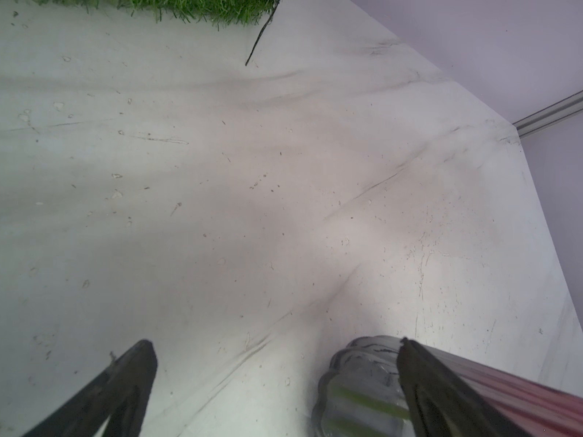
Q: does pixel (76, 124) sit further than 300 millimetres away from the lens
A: No.
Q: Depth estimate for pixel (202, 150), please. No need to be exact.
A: 170 millimetres.
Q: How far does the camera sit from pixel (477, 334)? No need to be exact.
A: 285 millimetres.
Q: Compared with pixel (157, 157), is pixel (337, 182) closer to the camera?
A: No.
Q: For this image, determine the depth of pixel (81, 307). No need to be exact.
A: 116 millimetres.
